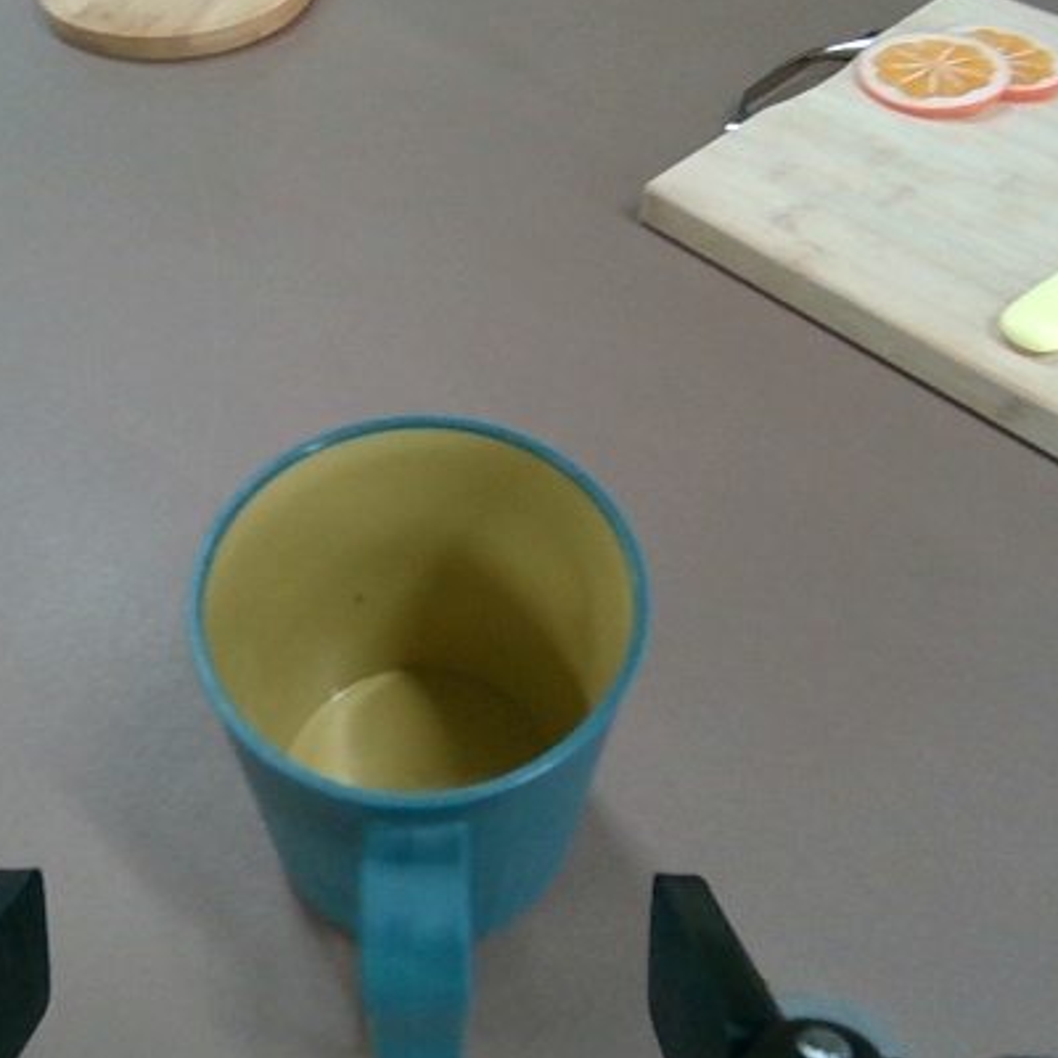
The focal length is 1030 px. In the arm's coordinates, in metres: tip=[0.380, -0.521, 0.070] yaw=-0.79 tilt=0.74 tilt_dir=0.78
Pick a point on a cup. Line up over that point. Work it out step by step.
Cup: at (419, 614)
Where the gripper would land: (348, 933)
Offset right in the image ≈ 0.012 m
Offset up in the image ≈ 0.091 m
Image right, in the arm's axes = (cos(yaw), sin(yaw)) = (cos(-0.79), sin(-0.79)) = (0.704, -0.710)
Image up, in the arm's axes = (-sin(yaw), cos(yaw)) = (0.710, 0.704)
Move = offset right × image right + offset up × image up = 0.012 × (0.704, -0.710) + 0.091 × (0.710, 0.704) = (0.073, 0.056) m
New position = tip + move = (0.380, -0.521) + (0.073, 0.056) = (0.453, -0.465) m
Distance to move = √(0.073² + 0.056²) = 0.092 m
Lined up before moving (within 0.02 m)? 0.092 ≥ 0.02, so no
